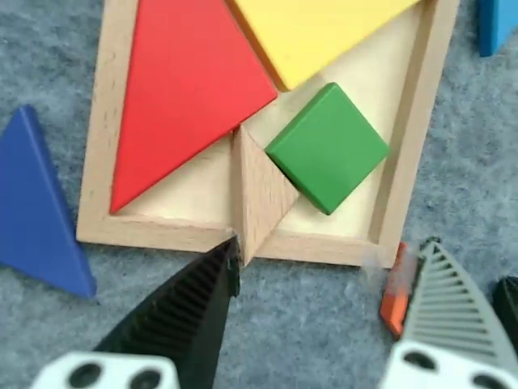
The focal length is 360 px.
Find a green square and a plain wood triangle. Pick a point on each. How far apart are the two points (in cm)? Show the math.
Green square: pixel (328, 147), depth ~ 13.4 cm
Plain wood triangle: pixel (259, 195), depth ~ 13.1 cm
Offset in the image plane ~ 3.1 cm
Depth offset = 13.4 - 13.1 = 0.3 cm
Straight-line distance = sqrt(offset in the image plane**2 + depth offset**2) = sqrt(3.1**2 + 0.3**2) = 3.1 cm
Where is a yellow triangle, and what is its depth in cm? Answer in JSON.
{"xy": [316, 33], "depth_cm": 12.6}
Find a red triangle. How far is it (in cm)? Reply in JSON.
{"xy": [182, 90], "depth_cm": 11.9}
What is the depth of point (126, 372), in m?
0.071
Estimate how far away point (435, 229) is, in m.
0.164
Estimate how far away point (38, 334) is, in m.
0.129
